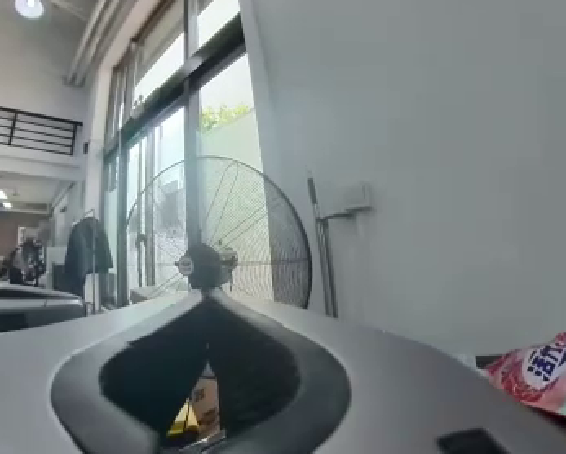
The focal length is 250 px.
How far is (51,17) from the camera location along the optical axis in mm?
2004

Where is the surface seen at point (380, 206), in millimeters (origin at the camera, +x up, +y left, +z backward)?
(59, -324, -839)

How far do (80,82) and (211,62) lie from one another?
3.985 metres

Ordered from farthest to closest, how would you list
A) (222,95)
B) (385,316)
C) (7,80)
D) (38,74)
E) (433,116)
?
(38,74) > (7,80) > (222,95) > (385,316) > (433,116)

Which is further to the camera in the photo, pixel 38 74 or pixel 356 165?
pixel 38 74

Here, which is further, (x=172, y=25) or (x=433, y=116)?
(x=172, y=25)

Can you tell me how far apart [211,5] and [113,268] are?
11.466 feet

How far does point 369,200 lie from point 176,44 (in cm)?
265.8

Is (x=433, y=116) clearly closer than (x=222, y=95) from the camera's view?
Yes

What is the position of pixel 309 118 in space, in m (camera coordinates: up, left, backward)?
(0.430, -0.122, -0.960)

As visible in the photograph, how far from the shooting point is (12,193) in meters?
2.933

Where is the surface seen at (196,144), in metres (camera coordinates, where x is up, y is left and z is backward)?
(0.670, 0.694, -1.858)

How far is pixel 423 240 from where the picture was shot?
2.535 feet

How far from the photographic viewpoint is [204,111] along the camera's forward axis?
6.060 ft

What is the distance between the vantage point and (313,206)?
3.026 feet

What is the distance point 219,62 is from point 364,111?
1466mm

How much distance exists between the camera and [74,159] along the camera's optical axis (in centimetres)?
332.7

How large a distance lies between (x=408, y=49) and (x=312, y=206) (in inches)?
25.90

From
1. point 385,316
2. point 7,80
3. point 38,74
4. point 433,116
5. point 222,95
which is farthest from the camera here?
point 38,74

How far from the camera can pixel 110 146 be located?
2958 millimetres

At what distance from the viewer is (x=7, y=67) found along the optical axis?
1963 millimetres

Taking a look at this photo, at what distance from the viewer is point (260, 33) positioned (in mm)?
1069

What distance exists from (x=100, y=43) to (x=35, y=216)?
377.3cm
